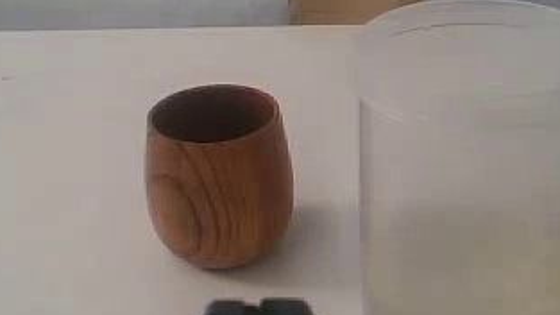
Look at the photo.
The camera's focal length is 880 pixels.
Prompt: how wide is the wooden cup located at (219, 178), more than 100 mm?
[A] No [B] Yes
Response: [A] No

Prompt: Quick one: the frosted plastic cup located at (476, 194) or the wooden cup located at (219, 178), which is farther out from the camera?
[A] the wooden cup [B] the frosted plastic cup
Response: [A] the wooden cup

